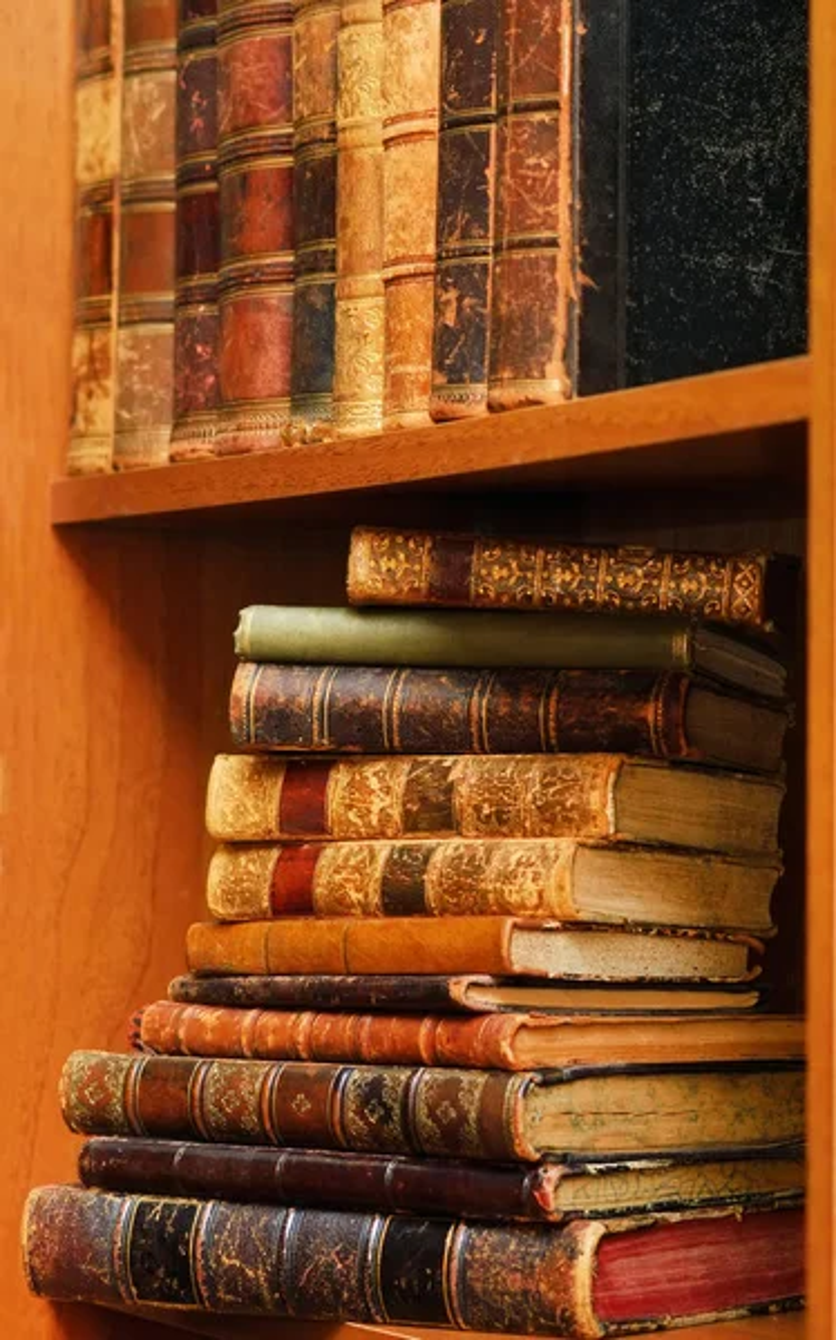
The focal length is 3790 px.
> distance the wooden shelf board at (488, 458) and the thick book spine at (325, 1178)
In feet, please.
1.1 feet.
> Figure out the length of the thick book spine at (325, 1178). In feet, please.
0.7 feet.
